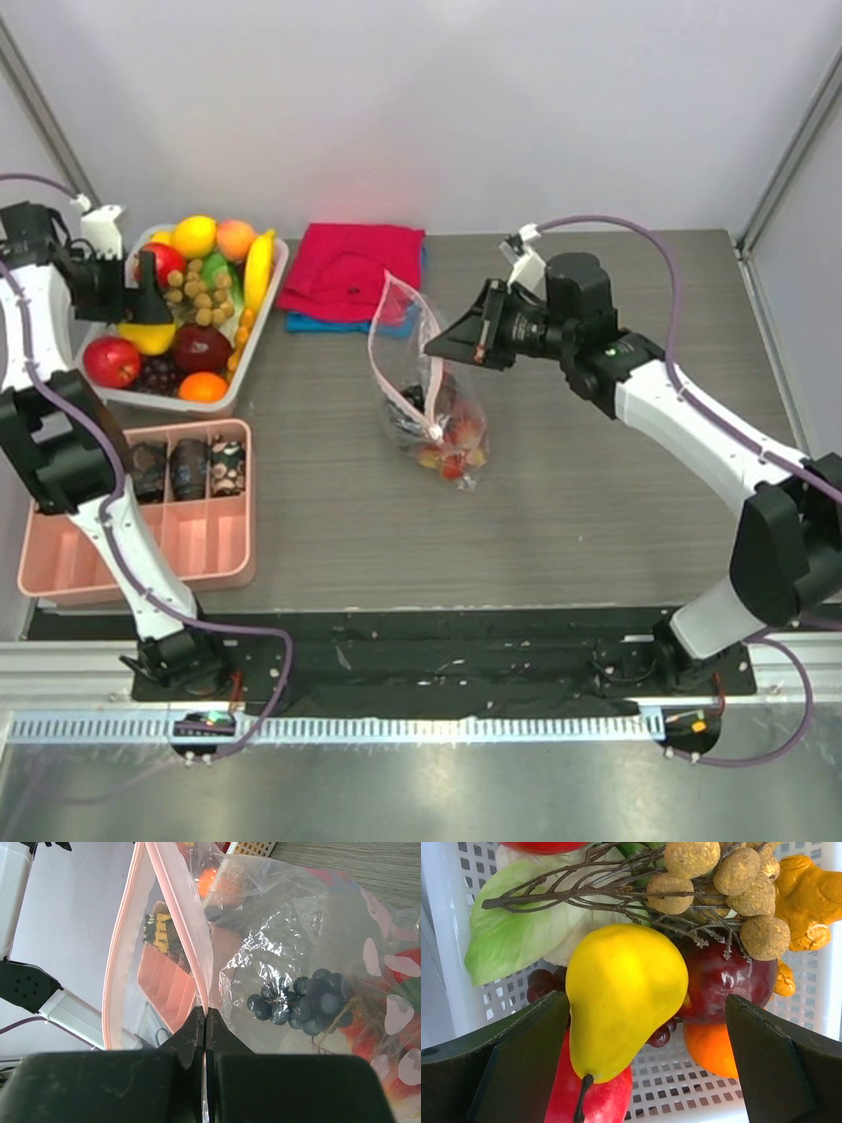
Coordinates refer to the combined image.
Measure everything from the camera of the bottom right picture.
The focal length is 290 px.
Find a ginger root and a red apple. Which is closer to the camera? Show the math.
Ginger root: at (817, 899), depth ≈ 18.9 cm
Red apple: at (589, 1109), depth ≈ 15.2 cm
Compare the depths: 15.2 < 18.9
Closer: red apple
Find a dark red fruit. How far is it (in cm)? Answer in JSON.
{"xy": [725, 980], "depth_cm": 17.8}
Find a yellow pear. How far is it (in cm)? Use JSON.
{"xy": [626, 991], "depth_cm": 13.8}
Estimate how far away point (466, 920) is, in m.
0.163
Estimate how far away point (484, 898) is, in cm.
16.0
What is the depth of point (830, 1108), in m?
0.065
